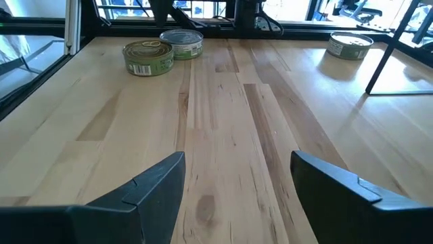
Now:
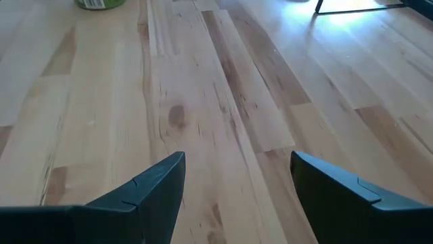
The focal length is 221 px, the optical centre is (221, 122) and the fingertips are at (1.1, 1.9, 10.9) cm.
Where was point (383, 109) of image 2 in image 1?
out of view
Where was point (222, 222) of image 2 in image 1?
out of view
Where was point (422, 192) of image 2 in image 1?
out of view
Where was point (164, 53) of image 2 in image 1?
[200, 127]
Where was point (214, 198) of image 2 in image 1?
out of view
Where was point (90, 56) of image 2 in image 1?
[127, 123]
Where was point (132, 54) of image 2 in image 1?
[167, 125]
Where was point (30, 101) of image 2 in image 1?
[57, 168]
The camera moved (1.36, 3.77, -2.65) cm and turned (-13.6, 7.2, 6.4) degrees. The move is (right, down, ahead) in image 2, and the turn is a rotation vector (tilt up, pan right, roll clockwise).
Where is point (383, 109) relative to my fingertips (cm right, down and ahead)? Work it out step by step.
Same point in image 1: out of view, so can't triangulate
Depth by eye ≈ 25.3 cm
Right of the camera ≈ 18.8 cm
Down from the camera ≈ -1.5 cm
From the fingertips = (right, down, depth) - fingertips = (18.8, -1.5, 25.3) - (1.1, 1.9, 10.9) = (17.7, -3.4, 14.4) cm
Between the fingers? no
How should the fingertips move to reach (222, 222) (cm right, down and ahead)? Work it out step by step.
Same point in image 1: out of view, so can't triangulate
Depth by eye ≈ 16.8 cm
Right of the camera = (x - centre x) × depth / focal length = (222 - 221) × 16.8 / 221 = 0.1 cm
Down from the camera = (y - centre y) × depth / focal length = (222 - 122) × 16.8 / 221 = 7.6 cm
From the fingertips = (right, down, depth) - fingertips = (0.1, 7.6, 16.8) - (1.1, 1.9, 10.9) = (-1.0, 5.7, 5.9) cm
Between the fingers? no
